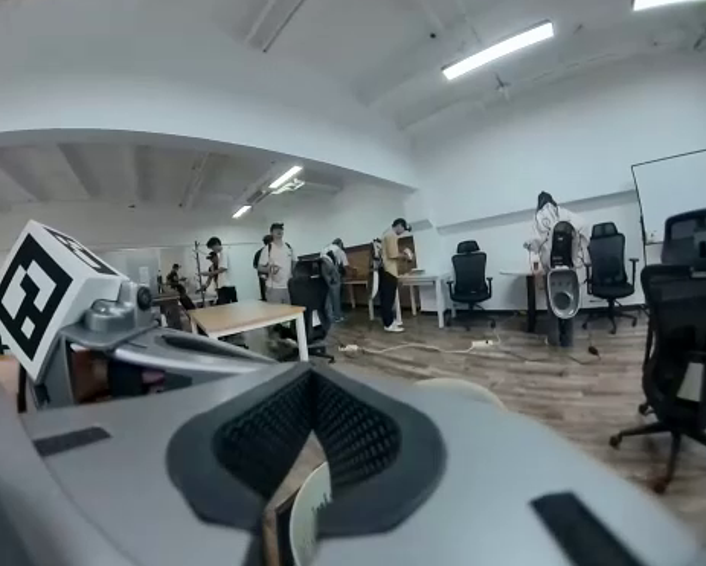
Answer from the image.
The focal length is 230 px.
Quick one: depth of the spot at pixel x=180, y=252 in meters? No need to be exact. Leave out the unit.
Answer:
4.7
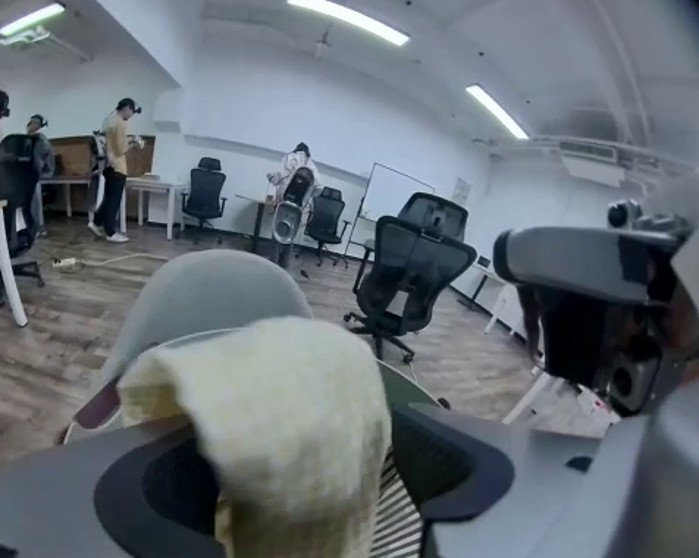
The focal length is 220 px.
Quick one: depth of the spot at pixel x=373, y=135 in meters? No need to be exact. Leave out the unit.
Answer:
3.2
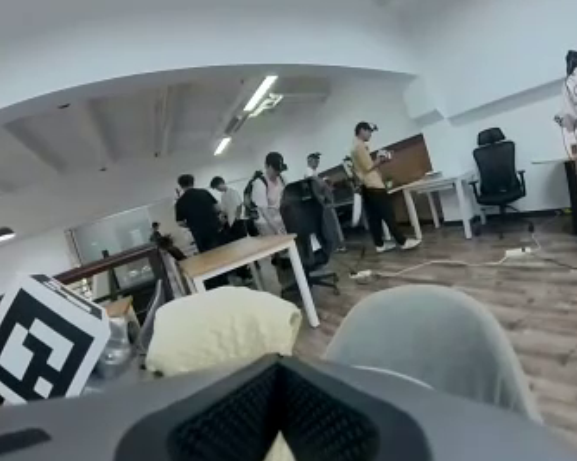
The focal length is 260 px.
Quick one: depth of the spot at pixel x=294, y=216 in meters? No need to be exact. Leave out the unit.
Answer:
2.3
